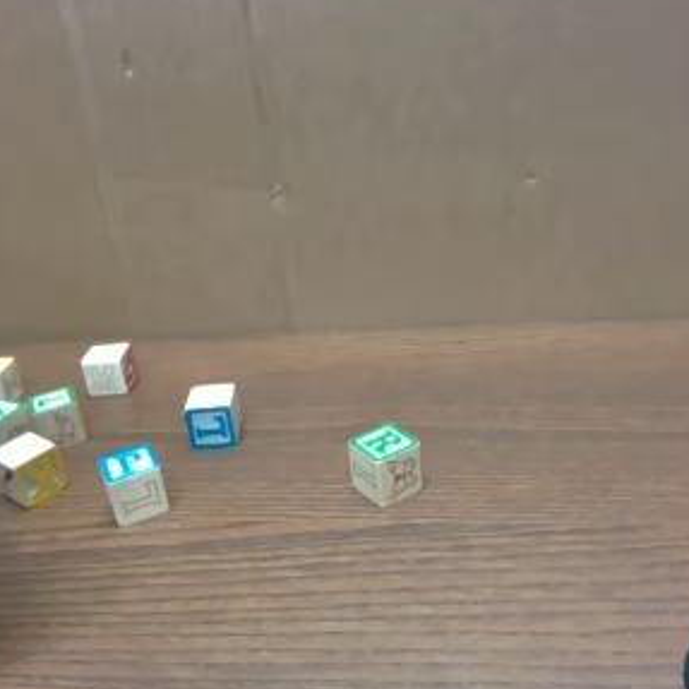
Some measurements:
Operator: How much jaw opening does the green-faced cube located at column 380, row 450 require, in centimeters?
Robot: 3.9 cm
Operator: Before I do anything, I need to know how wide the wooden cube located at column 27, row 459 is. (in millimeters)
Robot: 36 mm
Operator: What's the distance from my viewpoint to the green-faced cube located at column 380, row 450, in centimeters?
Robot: 41.8 cm
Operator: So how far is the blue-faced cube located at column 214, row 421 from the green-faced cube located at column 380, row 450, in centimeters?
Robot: 12.2 cm
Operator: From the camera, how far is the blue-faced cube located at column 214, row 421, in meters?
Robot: 0.490 m
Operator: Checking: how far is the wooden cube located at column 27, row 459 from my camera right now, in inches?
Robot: 17.9 in
